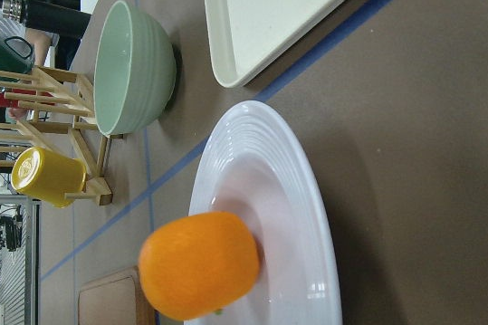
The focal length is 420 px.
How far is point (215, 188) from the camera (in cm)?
27.9
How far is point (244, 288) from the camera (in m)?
0.24
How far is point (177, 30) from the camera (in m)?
0.43
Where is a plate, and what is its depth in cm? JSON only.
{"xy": [253, 174], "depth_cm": 24.1}
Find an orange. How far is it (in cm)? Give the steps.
Pixel: (199, 260)
Endpoints: (141, 287), (255, 241)
Apparent span = √((255 − 141)² + (287 − 241)²) = 123 px
Actual span ≈ 7.0 cm
Distance from the camera = focal length × actual span / apparent span = 420 × 7.0 / 123 = 23.9 cm
